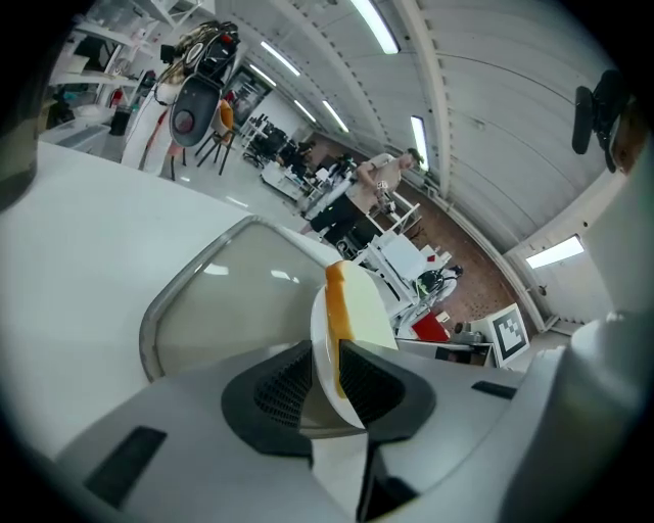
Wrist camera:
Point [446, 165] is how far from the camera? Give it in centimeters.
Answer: Roughly 223.6 cm from the viewpoint.
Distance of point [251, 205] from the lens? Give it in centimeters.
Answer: About 202.8 cm.
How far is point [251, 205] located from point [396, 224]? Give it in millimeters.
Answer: ~2865 mm
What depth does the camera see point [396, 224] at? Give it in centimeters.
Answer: Somewhere near 317.8 cm.
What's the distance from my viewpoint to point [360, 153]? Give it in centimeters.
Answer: Around 420.3 cm.
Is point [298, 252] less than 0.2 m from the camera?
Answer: no
